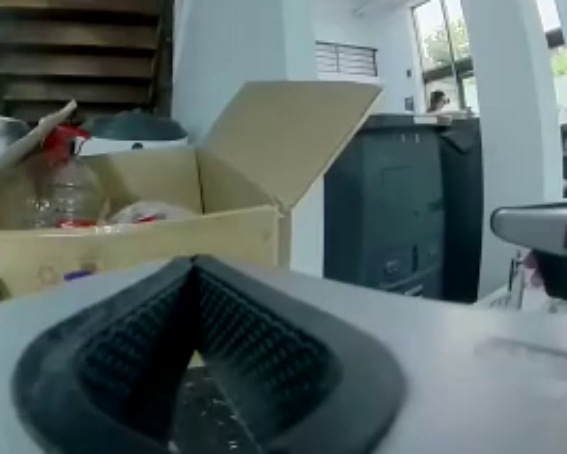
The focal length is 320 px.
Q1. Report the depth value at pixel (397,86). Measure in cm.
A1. Looks like 619.6 centimetres.

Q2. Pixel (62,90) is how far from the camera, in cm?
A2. Approximately 178.1 centimetres.

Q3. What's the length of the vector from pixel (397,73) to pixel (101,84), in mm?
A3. Close to 5969 millimetres.

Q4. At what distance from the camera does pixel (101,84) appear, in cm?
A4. Roughly 190.9 centimetres from the viewpoint.

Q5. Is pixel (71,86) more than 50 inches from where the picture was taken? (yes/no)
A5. yes

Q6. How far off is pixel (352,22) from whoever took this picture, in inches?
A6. Roughly 216.2 inches from the viewpoint.

